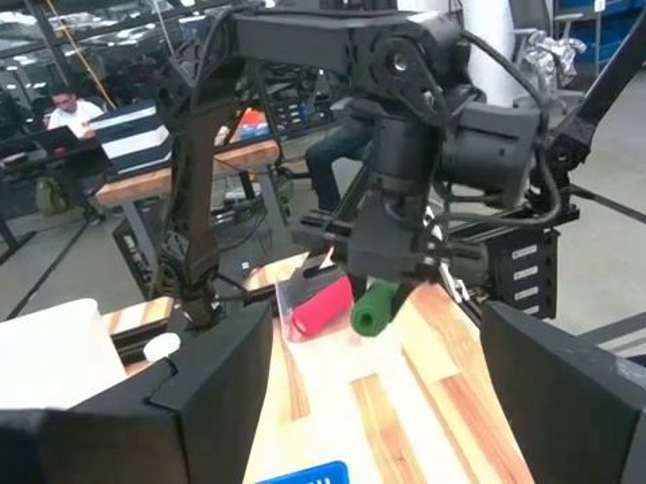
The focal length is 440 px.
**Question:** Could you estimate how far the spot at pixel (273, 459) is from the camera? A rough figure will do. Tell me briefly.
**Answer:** About 45 centimeters.

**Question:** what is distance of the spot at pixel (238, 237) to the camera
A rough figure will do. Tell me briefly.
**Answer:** 277 centimeters.

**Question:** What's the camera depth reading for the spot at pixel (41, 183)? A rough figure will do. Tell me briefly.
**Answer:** Its depth is about 398 centimeters.

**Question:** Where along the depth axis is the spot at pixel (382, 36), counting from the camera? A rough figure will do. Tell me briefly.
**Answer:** Approximately 32 centimeters.

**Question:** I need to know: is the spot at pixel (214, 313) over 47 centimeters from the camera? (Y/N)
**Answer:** Y

